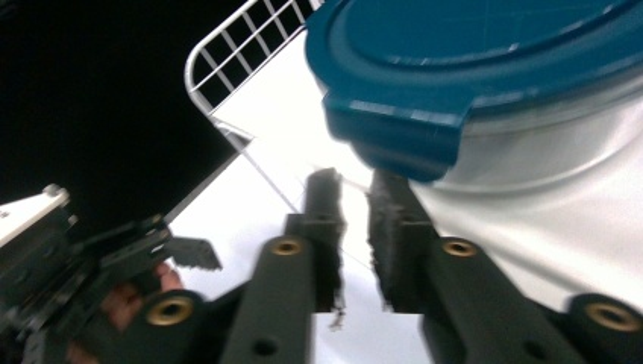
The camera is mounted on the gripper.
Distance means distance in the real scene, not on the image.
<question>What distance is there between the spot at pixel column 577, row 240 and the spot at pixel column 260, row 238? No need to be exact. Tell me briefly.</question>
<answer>Approximately 0.35 metres.</answer>
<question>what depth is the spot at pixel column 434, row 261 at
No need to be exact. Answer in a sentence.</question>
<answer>The spot at pixel column 434, row 261 sits about 0.07 metres away.</answer>
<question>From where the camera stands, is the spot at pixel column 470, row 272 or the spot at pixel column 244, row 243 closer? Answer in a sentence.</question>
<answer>I'd say the spot at pixel column 470, row 272.</answer>
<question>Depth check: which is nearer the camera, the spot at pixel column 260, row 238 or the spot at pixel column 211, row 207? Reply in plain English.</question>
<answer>The spot at pixel column 260, row 238, by the look of it.</answer>
